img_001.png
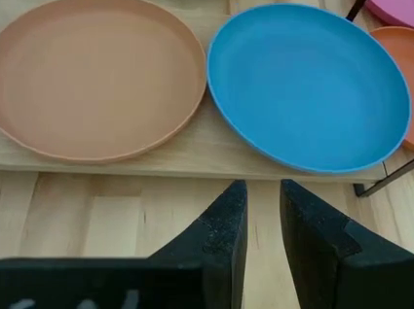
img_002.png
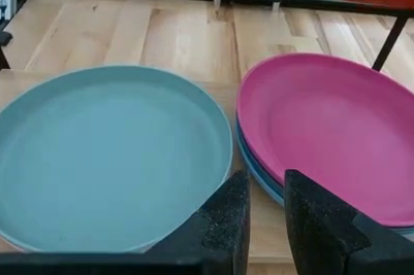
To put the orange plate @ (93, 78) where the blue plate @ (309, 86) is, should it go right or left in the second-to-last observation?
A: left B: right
B
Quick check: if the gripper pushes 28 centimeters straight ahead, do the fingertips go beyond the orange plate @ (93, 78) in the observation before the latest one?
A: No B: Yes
B
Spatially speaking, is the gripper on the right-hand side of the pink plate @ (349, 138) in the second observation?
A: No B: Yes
A
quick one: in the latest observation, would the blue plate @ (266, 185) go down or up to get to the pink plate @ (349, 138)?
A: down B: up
B
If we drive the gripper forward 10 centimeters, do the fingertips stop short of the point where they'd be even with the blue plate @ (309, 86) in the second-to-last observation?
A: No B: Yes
B
